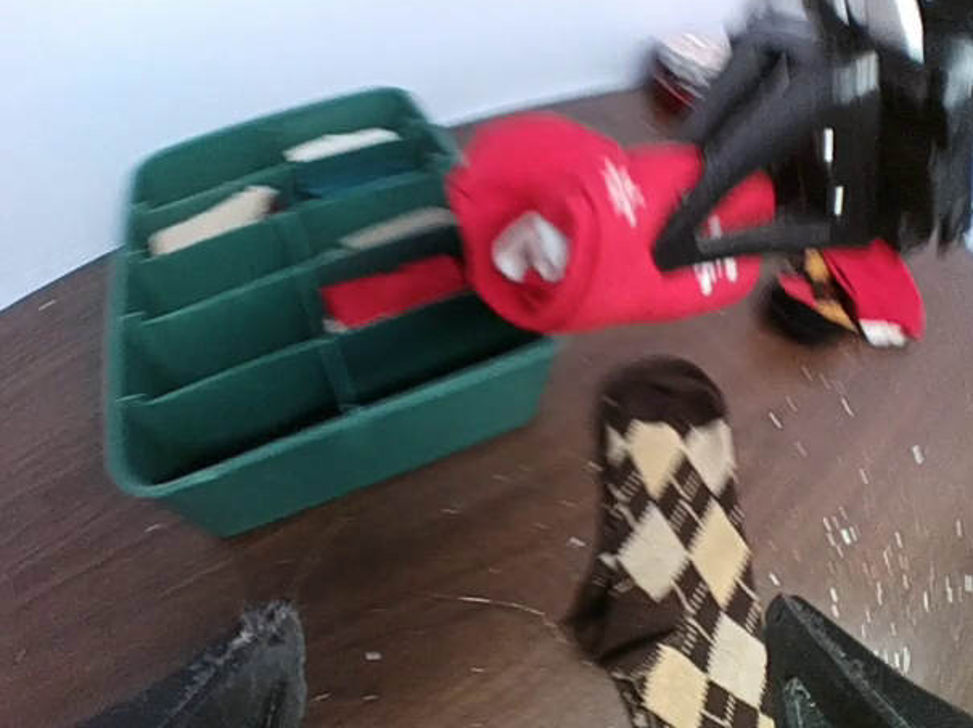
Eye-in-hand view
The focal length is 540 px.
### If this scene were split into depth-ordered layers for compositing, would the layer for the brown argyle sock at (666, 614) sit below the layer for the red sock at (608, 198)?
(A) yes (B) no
(A) yes

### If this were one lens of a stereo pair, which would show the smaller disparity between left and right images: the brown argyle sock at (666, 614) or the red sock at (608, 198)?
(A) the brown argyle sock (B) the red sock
(A) the brown argyle sock

